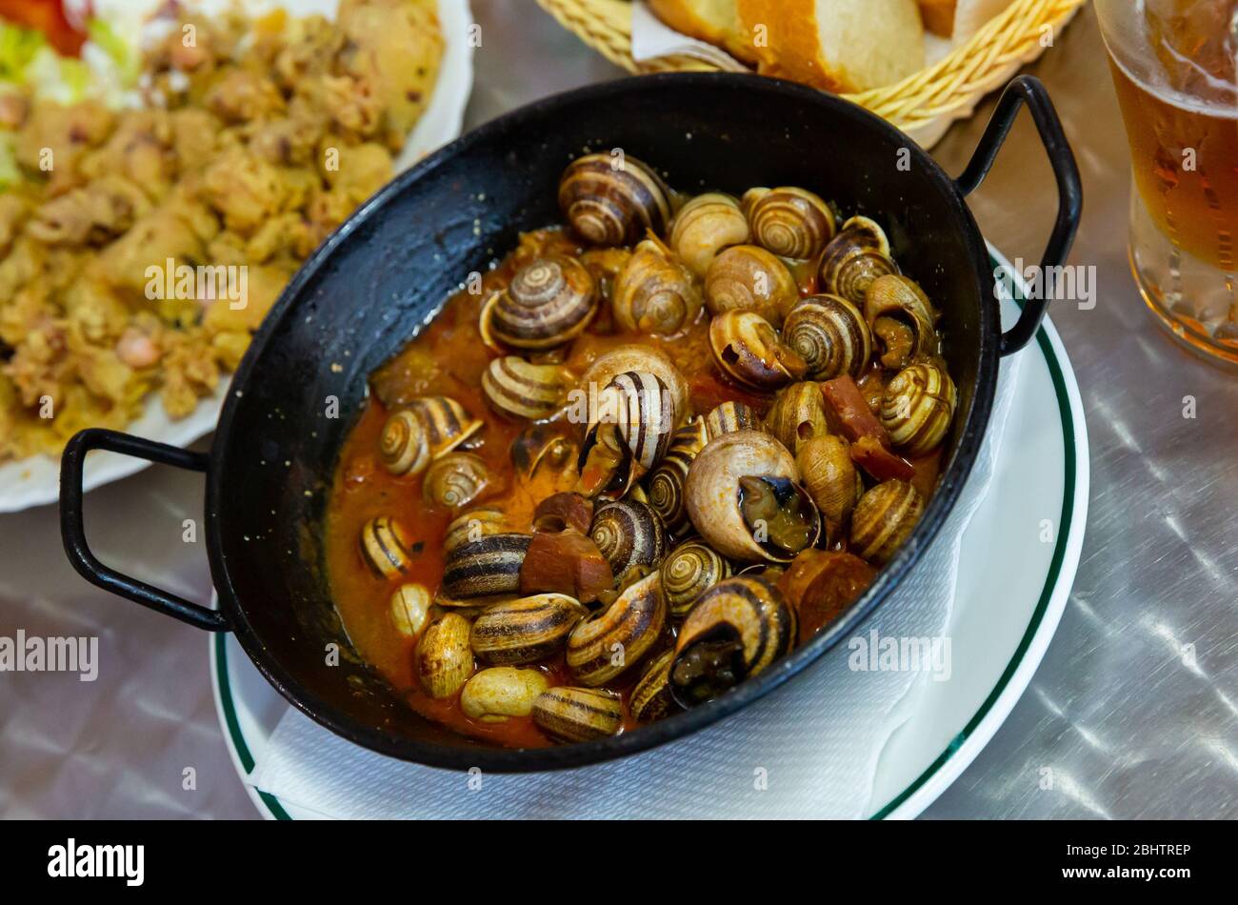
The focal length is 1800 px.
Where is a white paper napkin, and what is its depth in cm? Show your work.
Pixel: (696, 770)
Edges: (263, 789), (944, 628)
Apparent size = sqrt((944 - 263)**2 + (789 - 628)**2) = 700 px
Physical size ~ 16.7 cm
Depth = focal length * physical size / apparent size = 1800 * 16.7 / 700 = 42.9 cm
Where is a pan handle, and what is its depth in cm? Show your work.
Pixel: (1061, 172)
Edges: (1024, 75), (1028, 341)
Apparent size = sqrt((1028 - 1024)**2 + (341 - 75)**2) = 266 px
Physical size ~ 6.2 cm
Depth = focal length * physical size / apparent size = 1800 * 6.2 / 266 = 42.0 cm
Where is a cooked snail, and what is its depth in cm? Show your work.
Pixel: (730, 637)
Edges: (672, 693), (779, 591)
Apparent size = sqrt((779 - 672)**2 + (693 - 591)**2) = 148 px
Physical size ~ 3.4 cm
Depth = focal length * physical size / apparent size = 1800 * 3.4 / 148 = 41.4 cm
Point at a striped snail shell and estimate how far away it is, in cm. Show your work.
Pixel: (728, 495)
Edges: (721, 436), (771, 561)
Apparent size = sqrt((771 - 721)**2 + (561 - 436)**2) = 135 px
Physical size ~ 3.3 cm
Depth = focal length * physical size / apparent size = 1800 * 3.3 / 135 = 44.0 cm
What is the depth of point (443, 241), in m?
0.535
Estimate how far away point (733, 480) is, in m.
0.430
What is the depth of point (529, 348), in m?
0.509
